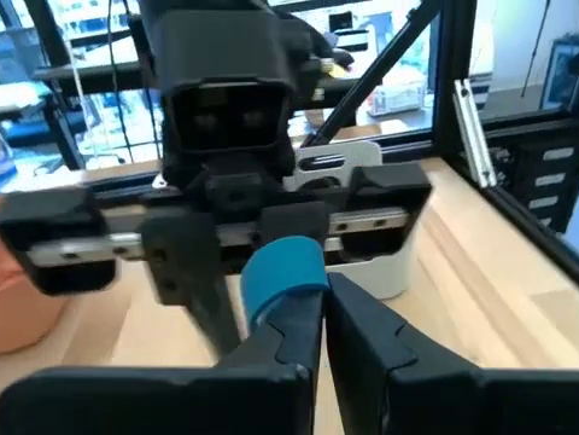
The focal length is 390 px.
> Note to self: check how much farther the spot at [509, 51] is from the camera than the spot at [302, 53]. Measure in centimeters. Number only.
255.3
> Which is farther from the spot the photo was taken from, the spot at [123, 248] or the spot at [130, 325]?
spot at [130, 325]
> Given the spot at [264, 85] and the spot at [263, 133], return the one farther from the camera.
spot at [263, 133]
